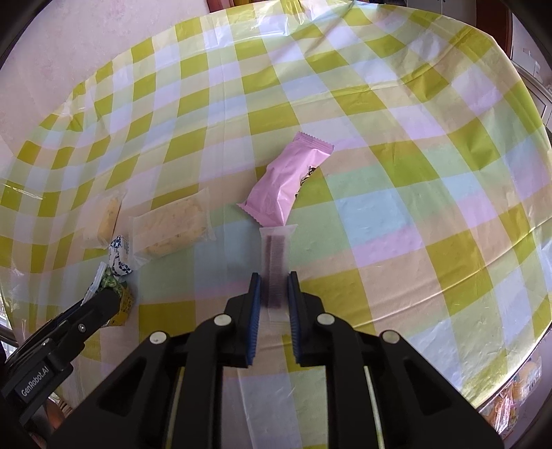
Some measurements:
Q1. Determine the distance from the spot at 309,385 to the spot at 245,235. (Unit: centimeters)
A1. 11.1 cm.

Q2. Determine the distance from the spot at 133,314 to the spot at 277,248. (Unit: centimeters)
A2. 13.1 cm.

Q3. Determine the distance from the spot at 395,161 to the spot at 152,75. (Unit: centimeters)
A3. 46.1 cm.

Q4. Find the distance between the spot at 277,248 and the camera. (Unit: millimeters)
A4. 129 mm.

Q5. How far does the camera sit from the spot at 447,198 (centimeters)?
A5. 14.0 cm.

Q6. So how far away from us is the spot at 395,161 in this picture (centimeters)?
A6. 16.9 cm.

